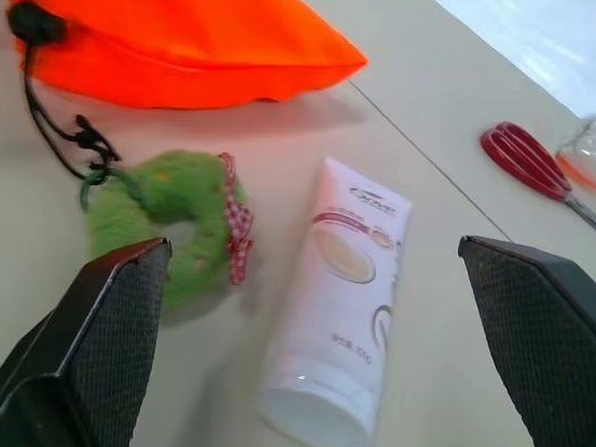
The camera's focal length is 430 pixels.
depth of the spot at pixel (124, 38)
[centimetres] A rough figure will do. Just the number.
18

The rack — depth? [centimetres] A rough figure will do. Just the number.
rack not found

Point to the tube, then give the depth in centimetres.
(340, 297), 17 centimetres

